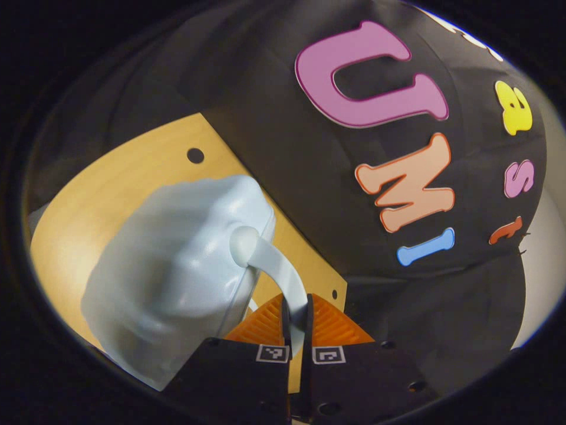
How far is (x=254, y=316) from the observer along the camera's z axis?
10.2cm

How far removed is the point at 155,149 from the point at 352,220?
65.1 centimetres

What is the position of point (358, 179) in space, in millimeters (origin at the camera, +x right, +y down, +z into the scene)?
(213, -110, 501)

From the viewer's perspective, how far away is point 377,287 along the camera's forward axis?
865 millimetres

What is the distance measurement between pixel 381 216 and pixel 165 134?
2.375 ft

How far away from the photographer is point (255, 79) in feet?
1.243

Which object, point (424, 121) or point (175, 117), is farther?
point (175, 117)

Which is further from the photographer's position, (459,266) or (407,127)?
(459,266)

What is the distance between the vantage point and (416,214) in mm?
522

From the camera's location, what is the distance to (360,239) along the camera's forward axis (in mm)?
665

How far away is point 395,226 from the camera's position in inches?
22.81

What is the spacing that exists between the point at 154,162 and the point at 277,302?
448mm

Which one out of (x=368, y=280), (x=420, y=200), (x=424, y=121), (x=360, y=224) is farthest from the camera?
(x=368, y=280)

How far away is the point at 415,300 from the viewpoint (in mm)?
657

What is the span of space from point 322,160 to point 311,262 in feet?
1.569

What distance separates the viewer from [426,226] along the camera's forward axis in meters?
0.545

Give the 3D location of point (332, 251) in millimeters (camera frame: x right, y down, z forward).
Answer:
(201, 182, 744)
